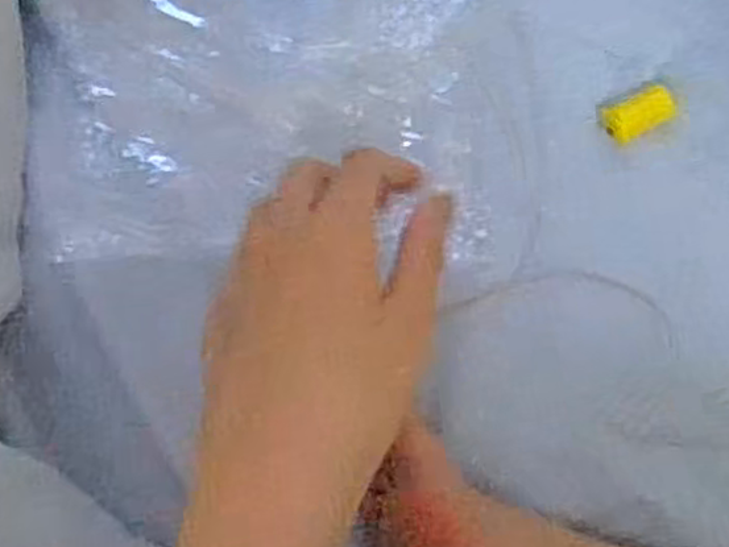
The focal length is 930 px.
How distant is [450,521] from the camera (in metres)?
0.444

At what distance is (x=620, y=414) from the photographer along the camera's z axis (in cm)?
45.6

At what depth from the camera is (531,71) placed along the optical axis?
0.452m

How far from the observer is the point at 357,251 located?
0.329 metres

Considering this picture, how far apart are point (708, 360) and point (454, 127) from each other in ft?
0.545

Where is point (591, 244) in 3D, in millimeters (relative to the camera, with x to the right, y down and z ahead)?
(111, -14, 455)

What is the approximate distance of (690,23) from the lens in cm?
45.2

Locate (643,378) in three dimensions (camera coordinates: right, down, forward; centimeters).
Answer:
(13.5, 5.1, 45.4)

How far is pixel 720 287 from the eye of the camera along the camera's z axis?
1.484 ft

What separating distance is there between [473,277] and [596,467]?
0.108m

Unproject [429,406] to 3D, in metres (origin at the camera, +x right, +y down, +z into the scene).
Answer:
(0.031, 0.063, 0.451)

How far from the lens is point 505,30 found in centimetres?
45.6

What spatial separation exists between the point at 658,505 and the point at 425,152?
20.1 centimetres

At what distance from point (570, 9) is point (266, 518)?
295 millimetres

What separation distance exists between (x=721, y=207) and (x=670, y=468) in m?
0.128

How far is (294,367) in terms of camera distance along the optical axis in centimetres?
30.9

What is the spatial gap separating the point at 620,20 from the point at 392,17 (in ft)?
0.373

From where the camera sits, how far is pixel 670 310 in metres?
0.450
